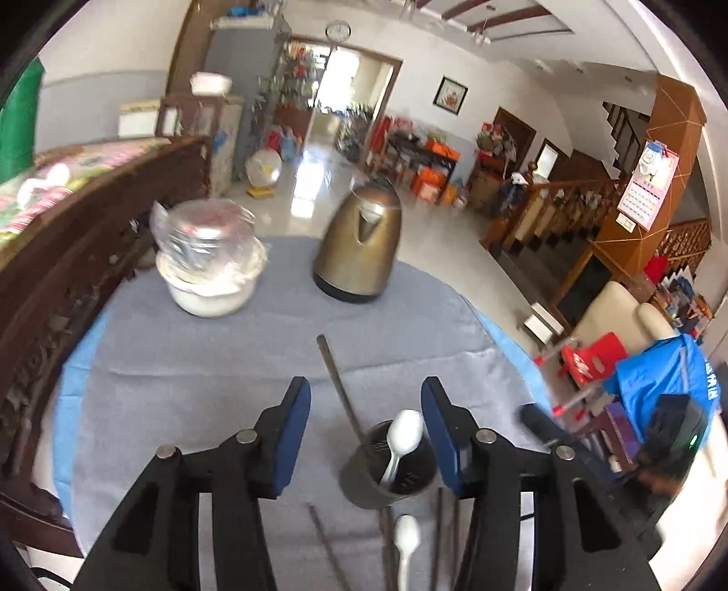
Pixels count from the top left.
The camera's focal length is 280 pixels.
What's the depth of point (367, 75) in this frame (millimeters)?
Approximately 3264 millimeters.
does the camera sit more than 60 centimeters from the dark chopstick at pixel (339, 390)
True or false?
False.
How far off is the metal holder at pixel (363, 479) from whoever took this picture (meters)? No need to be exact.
Approximately 0.23 meters.
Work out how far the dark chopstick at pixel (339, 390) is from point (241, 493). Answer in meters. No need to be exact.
Approximately 0.34 meters.
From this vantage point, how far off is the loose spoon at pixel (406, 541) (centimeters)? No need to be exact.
Approximately 24 centimeters.
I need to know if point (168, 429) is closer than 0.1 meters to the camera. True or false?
False.
